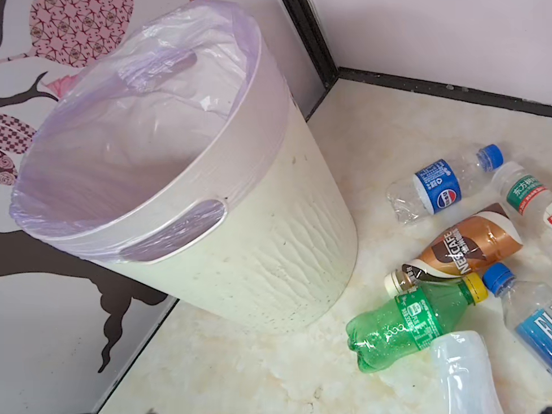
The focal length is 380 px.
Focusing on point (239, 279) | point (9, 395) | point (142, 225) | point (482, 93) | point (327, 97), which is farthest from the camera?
point (327, 97)

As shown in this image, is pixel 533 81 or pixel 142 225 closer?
pixel 142 225

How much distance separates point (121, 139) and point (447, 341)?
42.9 cm

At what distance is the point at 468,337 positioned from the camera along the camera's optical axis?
0.344 m

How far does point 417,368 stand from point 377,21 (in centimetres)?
51.2

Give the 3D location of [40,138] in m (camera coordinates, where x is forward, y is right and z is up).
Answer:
(0.434, -0.226, 0.064)

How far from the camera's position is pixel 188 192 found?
29.1cm

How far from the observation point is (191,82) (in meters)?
0.495

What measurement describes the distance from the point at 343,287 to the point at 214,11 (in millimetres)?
334

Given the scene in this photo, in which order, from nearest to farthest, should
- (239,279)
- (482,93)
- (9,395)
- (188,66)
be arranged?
(239,279) < (188,66) < (482,93) < (9,395)

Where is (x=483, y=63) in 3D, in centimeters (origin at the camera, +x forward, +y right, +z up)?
(53.6, 31.9, 20.8)

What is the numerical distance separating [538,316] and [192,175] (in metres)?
0.332

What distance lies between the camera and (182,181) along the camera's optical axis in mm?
285

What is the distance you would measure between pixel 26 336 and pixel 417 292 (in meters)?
0.532

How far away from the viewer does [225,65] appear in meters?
0.466

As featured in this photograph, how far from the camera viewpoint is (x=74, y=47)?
1.738 feet

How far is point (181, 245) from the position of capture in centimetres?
32.5

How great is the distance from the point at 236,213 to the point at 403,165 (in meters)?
0.332

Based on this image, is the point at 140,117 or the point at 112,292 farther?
the point at 112,292

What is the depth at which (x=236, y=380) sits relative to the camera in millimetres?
522

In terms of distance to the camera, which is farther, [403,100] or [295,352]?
[403,100]

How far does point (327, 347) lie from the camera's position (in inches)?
18.80

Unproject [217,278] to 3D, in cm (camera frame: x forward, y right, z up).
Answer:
(37.3, -5.1, -6.2)
